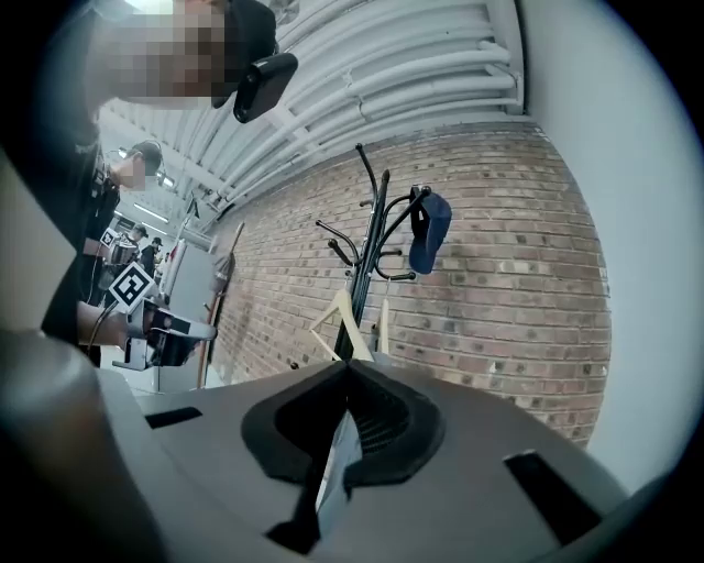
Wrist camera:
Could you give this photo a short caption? A fisheye view from a gripper shows people with handheld devices in a workspace with exposed white ceiling pipes.
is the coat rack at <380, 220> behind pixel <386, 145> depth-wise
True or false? False.
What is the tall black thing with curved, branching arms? A coat rack
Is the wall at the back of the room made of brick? Yes, the back wall is made of brick.
